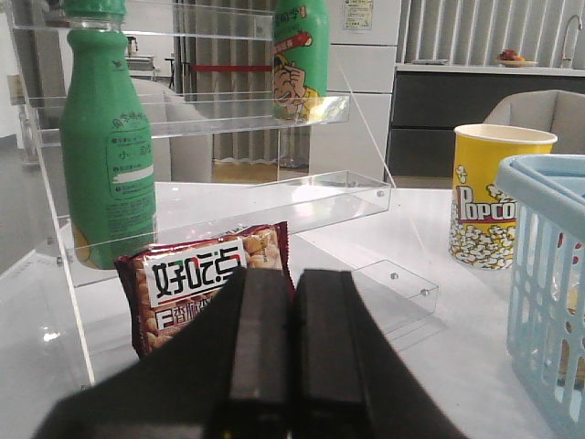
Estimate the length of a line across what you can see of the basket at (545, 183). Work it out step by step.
Real span ≈ 21.0 cm
Edge pixels: (540, 155), (540, 410)
Span in pixels = 410 − 155 = 255 px
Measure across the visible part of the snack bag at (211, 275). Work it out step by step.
Real span ≈ 13.6 cm
Edge pixels: (130, 307), (287, 246)
Span in pixels = √((287 − 130)² + (307 − 246)²) = 168 px
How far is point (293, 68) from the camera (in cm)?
49.3
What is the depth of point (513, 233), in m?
0.571
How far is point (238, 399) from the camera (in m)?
0.069
